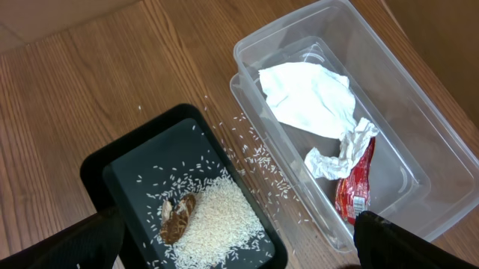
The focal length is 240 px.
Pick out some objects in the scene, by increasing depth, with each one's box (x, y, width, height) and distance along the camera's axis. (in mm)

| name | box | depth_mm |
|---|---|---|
| red wrapper | [335, 137, 40, 88] | 359 |
| clear plastic container | [231, 0, 248, 251] | 381 |
| black tray | [80, 105, 207, 163] | 386 |
| white crumpled tissue | [259, 62, 120, 118] | 391 |

